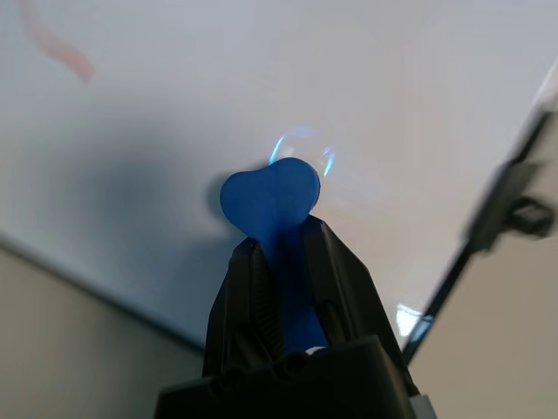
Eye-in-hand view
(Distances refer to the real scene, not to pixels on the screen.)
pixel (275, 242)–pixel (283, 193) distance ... 0.7 inches
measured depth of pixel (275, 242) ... 4.7 inches
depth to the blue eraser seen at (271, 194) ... 4.7 inches
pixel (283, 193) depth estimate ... 4.7 inches
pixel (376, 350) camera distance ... 2.5 inches
